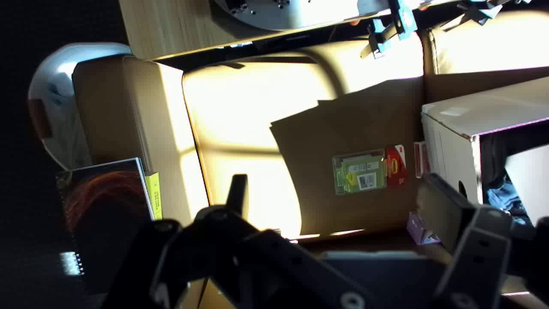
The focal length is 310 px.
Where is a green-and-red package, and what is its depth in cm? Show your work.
Pixel: (364, 172)
Opposite edges: (333, 176), (406, 164)
Apparent size = √((406 − 333)² + (176 − 164)²) = 74 px
Physical size ≈ 17.2 cm
Depth = focal length × physical size ÷ apparent size = 310 × 17.2 ÷ 74 = 72.1 cm
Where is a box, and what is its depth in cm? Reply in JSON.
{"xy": [453, 158], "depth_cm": 58.1}
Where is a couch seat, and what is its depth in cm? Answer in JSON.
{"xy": [239, 102], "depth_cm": 74.3}
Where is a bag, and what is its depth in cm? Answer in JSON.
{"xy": [533, 180], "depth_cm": 53.5}
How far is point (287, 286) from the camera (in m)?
0.079
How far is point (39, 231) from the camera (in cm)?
121.5
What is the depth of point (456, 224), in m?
0.129
